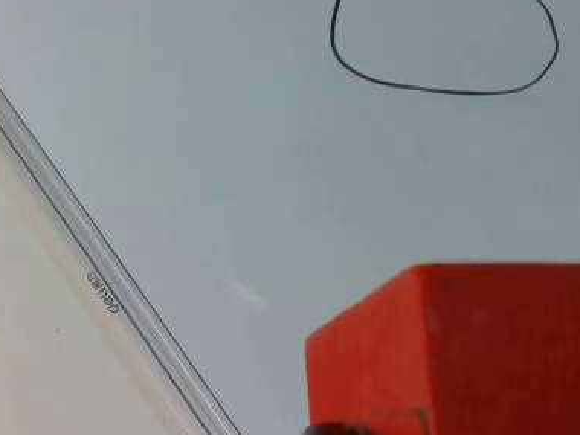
Prompt: Determine the distance from the spot at pixel (505, 425) to the spot at pixel (182, 69).
A: 241 mm
B: 361 mm
C: 161 mm
Response: B

Prompt: dist the spot at pixel (467, 9) to the spot at pixel (139, 371)?
A: 38 mm
B: 236 mm
C: 129 mm
D: 70 mm
Response: B

Prompt: Which is the closer of the two, the spot at pixel (505, 425) or the spot at pixel (264, 177)?
A: the spot at pixel (505, 425)
B: the spot at pixel (264, 177)
Response: A

